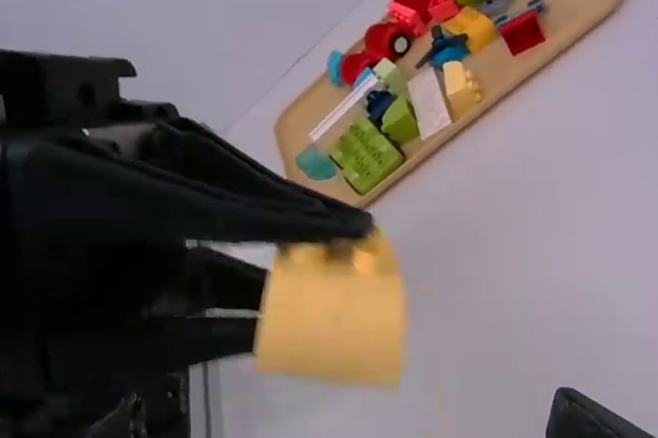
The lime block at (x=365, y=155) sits 0.495 m from the camera.
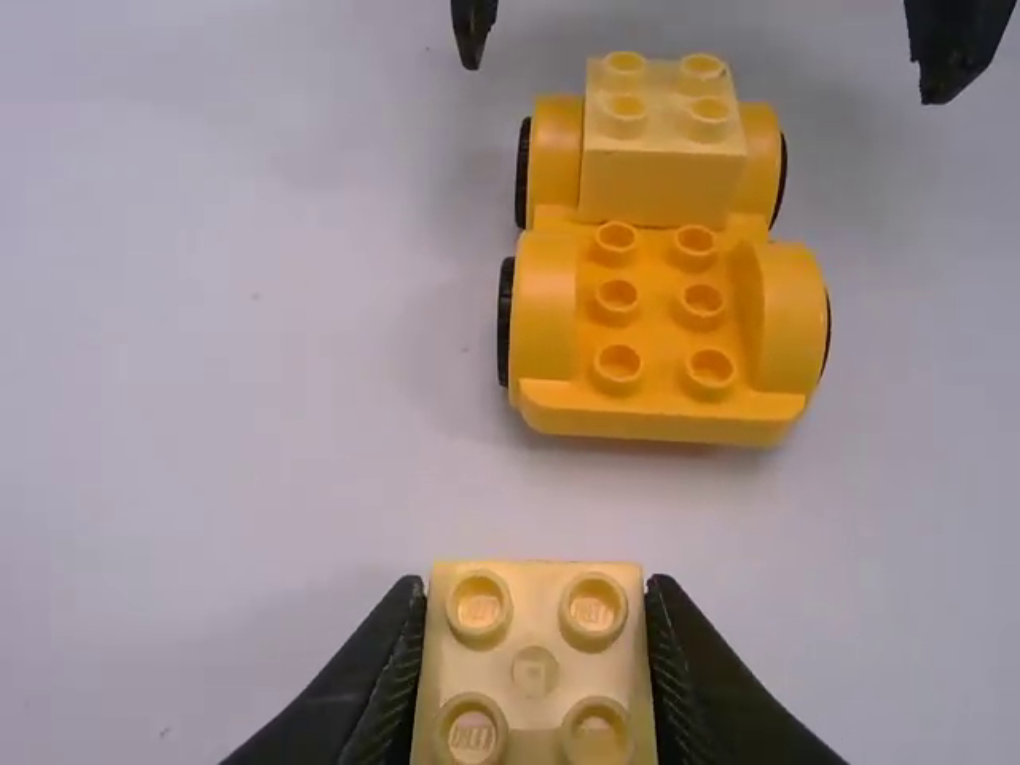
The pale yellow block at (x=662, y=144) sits 0.122 m from the camera.
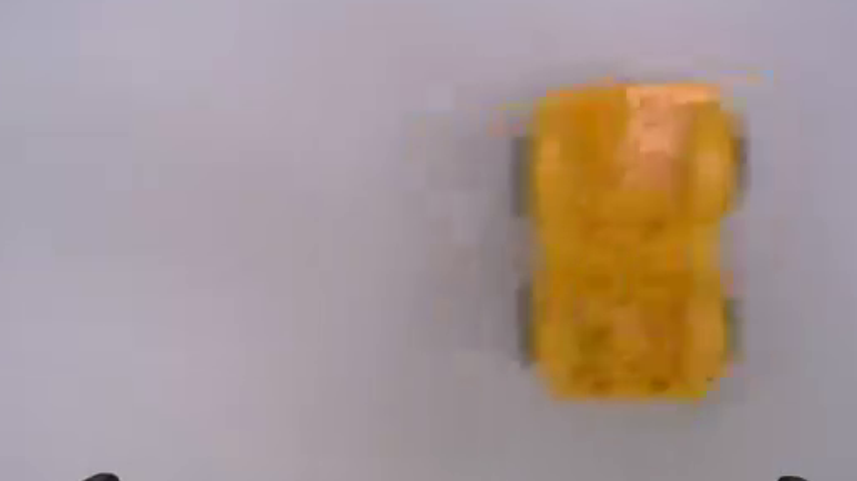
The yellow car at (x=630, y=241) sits 0.180 m from the camera.
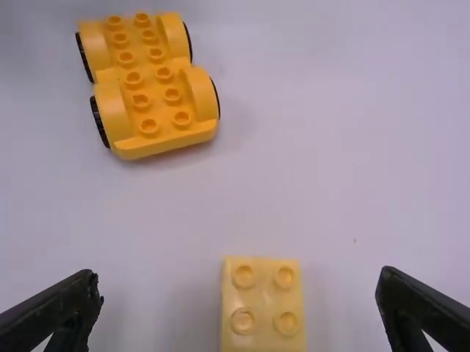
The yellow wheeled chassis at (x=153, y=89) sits 0.151 m from the camera.
